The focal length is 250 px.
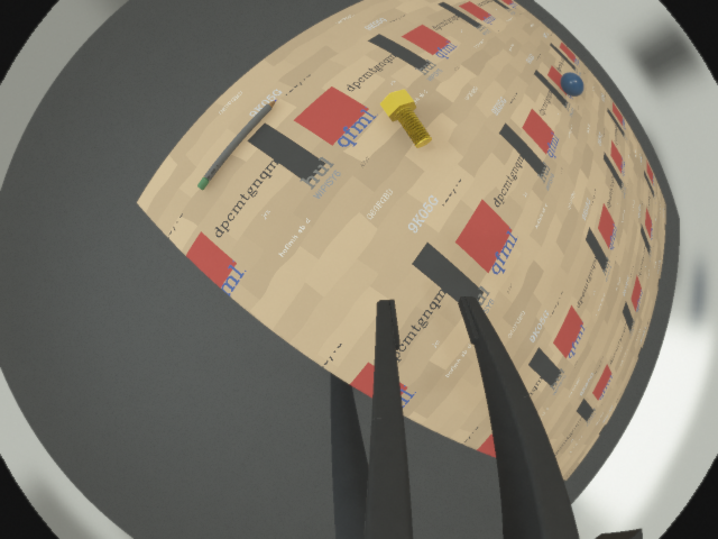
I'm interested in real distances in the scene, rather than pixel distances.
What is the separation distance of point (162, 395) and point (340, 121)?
1.570 metres

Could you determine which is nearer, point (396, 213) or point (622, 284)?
point (396, 213)

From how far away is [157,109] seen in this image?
95.5cm

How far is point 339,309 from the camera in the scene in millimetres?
183

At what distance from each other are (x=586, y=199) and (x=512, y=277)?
178 millimetres

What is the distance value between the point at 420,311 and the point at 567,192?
23.1 centimetres

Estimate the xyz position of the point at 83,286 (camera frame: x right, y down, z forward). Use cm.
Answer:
(-175.6, 11.1, 89.5)

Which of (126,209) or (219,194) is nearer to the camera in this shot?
(219,194)

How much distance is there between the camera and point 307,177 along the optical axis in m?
0.181

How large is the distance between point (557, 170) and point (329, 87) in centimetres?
26.2

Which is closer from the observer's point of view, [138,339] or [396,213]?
[396,213]

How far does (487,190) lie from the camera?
0.198 m

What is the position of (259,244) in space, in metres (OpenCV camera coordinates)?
(-0.074, -0.019, 0.177)

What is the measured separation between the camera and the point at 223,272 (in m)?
0.174

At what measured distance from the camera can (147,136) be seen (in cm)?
95.3

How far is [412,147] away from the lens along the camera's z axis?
0.624 ft

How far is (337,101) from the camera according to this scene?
183mm
